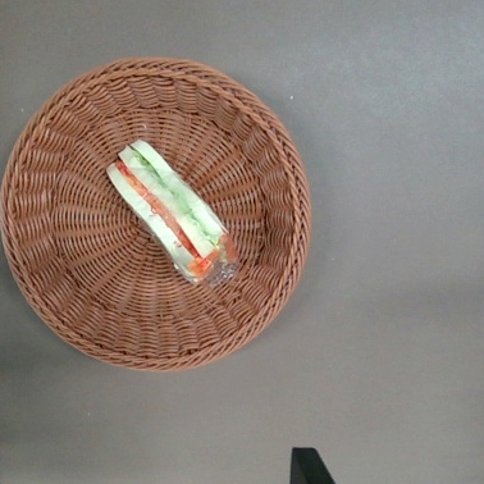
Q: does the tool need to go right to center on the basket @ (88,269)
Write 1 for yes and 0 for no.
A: 0
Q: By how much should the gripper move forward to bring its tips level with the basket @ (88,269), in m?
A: ~0.371 meters.
